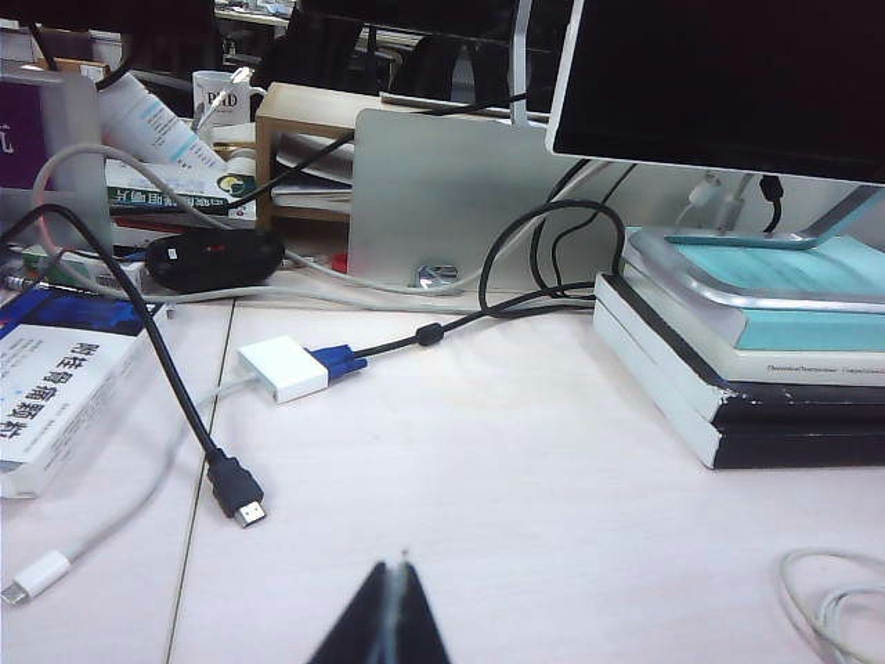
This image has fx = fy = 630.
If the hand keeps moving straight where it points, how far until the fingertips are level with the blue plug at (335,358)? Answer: 32.1 centimetres
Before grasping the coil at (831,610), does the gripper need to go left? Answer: no
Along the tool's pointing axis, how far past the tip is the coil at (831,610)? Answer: 15.5 centimetres
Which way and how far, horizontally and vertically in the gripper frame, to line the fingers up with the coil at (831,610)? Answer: 20.5 centimetres to the right, then 20.7 centimetres down
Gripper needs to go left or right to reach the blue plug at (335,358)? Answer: left
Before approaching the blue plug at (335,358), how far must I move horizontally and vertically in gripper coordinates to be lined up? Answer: 8.0 centimetres to the left, then 15.5 centimetres down
